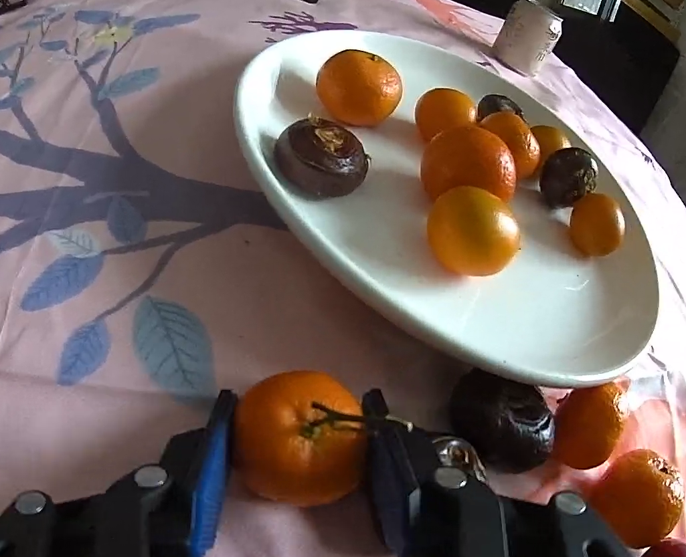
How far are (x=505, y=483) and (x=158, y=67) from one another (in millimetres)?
291

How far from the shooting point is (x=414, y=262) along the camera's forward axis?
0.566 ft

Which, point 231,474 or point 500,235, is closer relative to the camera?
point 231,474

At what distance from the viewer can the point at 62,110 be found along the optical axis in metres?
0.182

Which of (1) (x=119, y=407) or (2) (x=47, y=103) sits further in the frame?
(2) (x=47, y=103)

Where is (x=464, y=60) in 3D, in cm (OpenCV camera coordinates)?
(9.7, -16.7, 27.6)

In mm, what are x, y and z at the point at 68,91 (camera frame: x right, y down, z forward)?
(-164, -119, 193)

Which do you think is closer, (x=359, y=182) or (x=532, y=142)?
(x=359, y=182)

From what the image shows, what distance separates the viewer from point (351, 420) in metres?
0.107

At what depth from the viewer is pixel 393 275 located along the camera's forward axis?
162mm

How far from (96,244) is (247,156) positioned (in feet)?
0.230

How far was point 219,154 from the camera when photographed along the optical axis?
7.34 inches

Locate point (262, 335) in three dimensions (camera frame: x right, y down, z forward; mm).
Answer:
(-28, 20, 142)

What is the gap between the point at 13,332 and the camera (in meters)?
0.111

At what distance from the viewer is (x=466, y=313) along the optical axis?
0.164 m

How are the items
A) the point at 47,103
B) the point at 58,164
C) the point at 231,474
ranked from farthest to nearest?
1. the point at 47,103
2. the point at 58,164
3. the point at 231,474

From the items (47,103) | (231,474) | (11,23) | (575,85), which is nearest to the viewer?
(231,474)

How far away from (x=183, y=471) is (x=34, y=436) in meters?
0.066

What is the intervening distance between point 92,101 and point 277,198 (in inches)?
6.14

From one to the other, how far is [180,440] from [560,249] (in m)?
0.216

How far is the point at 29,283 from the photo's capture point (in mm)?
123

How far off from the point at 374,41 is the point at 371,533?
28.0 cm

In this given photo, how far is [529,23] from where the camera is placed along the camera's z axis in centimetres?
36.5
